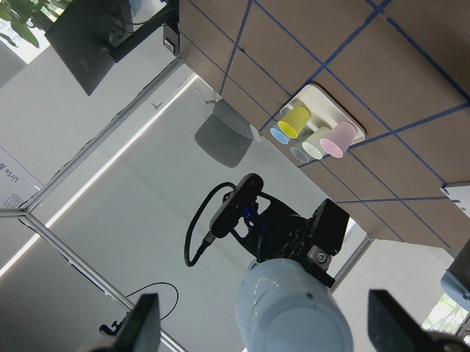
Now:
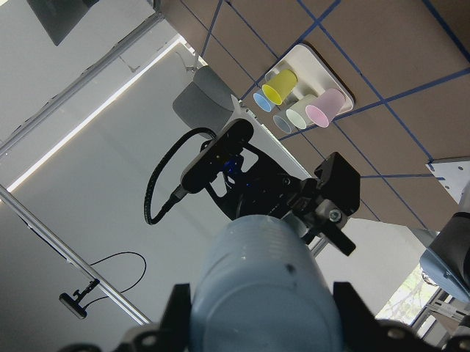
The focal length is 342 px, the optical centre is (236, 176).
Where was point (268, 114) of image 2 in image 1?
[285, 146]
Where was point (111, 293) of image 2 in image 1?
hidden
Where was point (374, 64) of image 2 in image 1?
[380, 101]
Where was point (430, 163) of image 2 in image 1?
[444, 187]
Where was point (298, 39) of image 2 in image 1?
[308, 79]
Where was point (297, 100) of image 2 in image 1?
[312, 131]
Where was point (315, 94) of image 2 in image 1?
[328, 127]
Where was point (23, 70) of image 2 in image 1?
[56, 114]
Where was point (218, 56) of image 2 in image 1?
[235, 94]
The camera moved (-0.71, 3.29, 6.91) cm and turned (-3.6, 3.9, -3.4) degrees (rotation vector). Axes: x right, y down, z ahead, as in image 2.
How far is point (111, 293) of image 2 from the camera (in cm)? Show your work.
Same point in image 1: hidden, so can't triangulate
Depth ≈ 141.7 cm
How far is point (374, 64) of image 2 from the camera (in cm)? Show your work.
Same point in image 1: (380, 101)
Lens distortion: small
Without the rotation = (380, 101) rotated by (3.6, -3.9, 3.4) degrees = (360, 88)
Parallax in y = 88 - 64 = 24 px
Pixels from centre = 88 - 176 = -88 px
Depth = (focal length * move down - pixels from centre * move ahead) / parallax = (342 * 3.29 - (-88) * 6.91) / 24 = (1125.18 - (-608.08)) / 24 = 1733.26 / 24 = 72.2 cm
